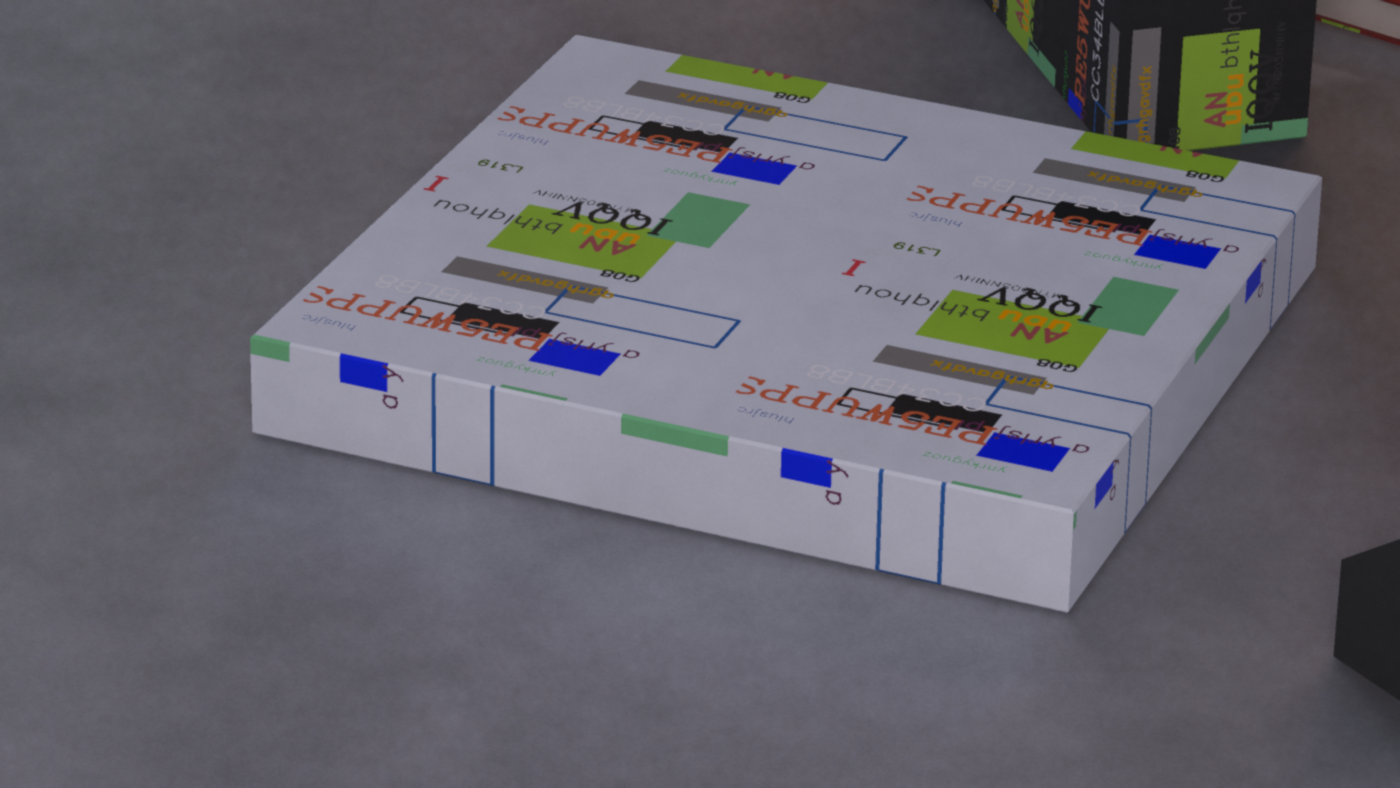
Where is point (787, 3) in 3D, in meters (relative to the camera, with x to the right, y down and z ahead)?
(0.026, -0.116, 1.633)

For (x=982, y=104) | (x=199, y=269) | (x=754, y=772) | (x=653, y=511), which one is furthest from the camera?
(x=982, y=104)

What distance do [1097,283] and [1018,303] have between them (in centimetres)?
2.4

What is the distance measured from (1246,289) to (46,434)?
309 millimetres

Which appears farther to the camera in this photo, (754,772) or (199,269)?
(199,269)

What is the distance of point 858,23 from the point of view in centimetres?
162.1

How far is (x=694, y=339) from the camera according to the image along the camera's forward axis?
4.530 feet

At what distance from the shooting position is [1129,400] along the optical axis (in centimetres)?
135.6

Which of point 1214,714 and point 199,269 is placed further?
point 199,269

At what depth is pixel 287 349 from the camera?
1.376 metres

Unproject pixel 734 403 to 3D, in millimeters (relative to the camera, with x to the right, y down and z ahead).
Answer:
(8, 2, 1351)

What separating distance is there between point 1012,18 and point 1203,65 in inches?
3.61

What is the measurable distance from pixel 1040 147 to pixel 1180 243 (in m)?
0.066

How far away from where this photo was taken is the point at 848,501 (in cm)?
133.0

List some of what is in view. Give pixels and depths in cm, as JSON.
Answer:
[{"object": "box", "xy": [798, 317], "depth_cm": 139.2}]

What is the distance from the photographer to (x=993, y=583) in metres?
1.324

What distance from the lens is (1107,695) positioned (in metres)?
1.287

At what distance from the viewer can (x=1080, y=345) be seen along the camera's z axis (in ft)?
4.532
